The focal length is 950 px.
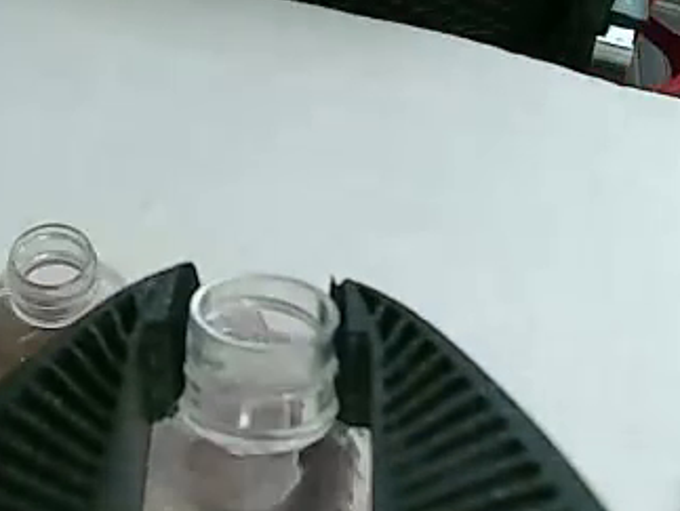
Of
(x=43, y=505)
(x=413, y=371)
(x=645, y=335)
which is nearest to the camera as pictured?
(x=43, y=505)

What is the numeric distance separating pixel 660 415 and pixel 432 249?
0.325ft

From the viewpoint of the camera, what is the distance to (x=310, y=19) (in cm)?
45.1

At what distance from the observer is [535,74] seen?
0.46 m

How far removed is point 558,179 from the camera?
41.1cm

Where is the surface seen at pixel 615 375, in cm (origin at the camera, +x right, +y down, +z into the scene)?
(9.9, 4.2, 35.2)

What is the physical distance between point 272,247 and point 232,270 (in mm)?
19

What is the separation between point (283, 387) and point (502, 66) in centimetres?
35.0

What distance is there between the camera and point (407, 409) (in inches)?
4.28

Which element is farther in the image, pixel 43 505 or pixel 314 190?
pixel 314 190

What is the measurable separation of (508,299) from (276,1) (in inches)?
7.56

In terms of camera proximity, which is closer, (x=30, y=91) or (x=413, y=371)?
(x=413, y=371)

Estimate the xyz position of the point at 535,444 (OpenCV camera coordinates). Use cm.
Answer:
(2.0, 1.9, 10.0)

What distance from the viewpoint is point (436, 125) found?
16.50 inches

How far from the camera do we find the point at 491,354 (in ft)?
1.14

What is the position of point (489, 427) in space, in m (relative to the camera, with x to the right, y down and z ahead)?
(0.016, 0.018, 0.103)

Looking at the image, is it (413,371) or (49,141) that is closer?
(413,371)

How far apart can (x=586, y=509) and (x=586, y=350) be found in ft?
0.90

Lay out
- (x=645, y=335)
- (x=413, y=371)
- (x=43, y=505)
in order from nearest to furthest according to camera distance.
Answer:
(x=43, y=505)
(x=413, y=371)
(x=645, y=335)

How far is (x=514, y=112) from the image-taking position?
1.424ft

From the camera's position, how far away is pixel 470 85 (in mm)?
440

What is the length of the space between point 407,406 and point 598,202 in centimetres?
31.7

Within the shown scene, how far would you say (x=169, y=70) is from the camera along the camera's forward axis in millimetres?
411
